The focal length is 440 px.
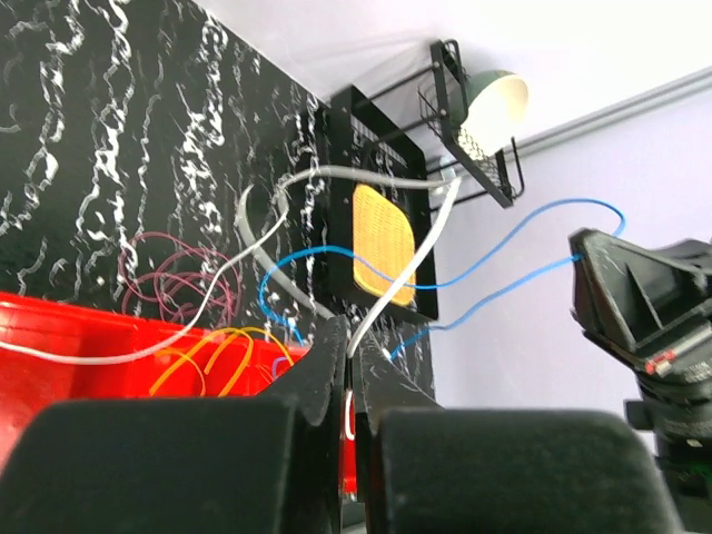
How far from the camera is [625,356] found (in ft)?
0.90

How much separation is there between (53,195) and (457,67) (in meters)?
0.61

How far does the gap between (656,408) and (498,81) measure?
75.7 centimetres

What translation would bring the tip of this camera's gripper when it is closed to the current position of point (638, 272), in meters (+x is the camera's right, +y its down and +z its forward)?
(0.176, -0.019, 0.118)

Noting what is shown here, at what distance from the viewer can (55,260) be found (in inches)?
16.07

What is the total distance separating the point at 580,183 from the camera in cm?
90.7

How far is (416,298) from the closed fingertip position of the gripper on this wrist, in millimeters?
769

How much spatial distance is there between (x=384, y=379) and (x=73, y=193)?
0.46 meters

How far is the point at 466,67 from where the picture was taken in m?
0.77

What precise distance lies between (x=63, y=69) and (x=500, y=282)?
840 millimetres

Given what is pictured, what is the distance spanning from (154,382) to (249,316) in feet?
0.53

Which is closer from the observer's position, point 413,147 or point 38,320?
point 38,320

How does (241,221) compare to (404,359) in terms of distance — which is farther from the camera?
(241,221)

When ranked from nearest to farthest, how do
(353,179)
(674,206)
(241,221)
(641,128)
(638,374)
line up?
(638,374)
(241,221)
(353,179)
(674,206)
(641,128)

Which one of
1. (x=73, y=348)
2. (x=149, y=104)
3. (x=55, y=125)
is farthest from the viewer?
(x=149, y=104)

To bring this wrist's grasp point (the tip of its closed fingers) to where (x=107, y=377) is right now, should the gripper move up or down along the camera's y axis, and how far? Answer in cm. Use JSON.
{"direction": "down", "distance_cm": 7.7}

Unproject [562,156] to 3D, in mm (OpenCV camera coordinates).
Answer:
(447, -251, 941)

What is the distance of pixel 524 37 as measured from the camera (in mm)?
712

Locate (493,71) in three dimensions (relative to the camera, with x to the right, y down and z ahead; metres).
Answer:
(0.224, -0.329, 0.711)

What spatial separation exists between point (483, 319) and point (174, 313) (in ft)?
2.23

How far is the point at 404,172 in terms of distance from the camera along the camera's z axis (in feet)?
3.40

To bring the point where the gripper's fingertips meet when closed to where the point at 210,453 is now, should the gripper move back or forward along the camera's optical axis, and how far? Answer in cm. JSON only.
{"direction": "back", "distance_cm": 11.2}

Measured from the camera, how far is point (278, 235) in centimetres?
65.9

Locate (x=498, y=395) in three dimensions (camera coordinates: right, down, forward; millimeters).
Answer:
(296, 260, 905)

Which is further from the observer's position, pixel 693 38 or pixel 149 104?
pixel 693 38

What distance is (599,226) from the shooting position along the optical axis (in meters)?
0.87

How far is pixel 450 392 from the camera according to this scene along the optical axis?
0.08 metres
